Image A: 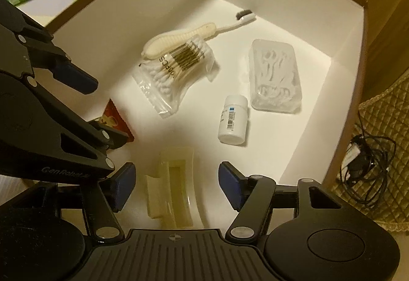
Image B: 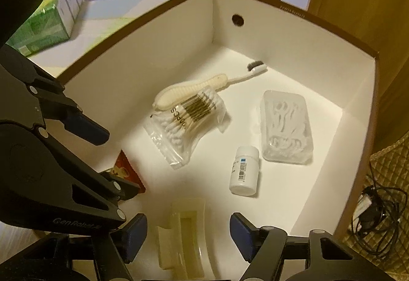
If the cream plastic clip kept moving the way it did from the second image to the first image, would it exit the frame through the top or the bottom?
The top.
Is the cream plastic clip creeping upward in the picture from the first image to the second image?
No.
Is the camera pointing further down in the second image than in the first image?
No.
